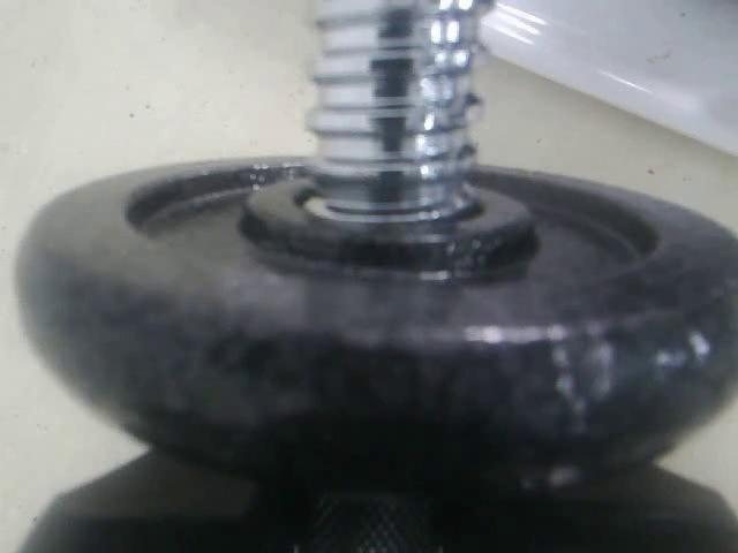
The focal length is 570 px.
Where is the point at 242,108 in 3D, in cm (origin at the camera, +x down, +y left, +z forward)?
(-4.9, 4.3, 19.6)

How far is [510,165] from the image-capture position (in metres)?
0.184

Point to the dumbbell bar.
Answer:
(392,104)

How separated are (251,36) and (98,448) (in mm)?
149

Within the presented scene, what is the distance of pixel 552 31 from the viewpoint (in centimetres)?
18.3

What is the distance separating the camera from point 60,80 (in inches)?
8.05

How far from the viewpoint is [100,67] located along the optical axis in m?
0.203

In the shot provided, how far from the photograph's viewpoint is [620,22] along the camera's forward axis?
18.0cm

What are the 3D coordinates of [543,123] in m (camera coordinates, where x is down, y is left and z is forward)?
(-0.041, -0.057, 0.183)

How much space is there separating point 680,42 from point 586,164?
0.046 metres

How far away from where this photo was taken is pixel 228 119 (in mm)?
196

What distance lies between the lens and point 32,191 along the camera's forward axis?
0.662 ft

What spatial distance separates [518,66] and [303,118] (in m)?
0.072

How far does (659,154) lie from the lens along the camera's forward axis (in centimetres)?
17.8

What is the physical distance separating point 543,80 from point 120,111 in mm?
144
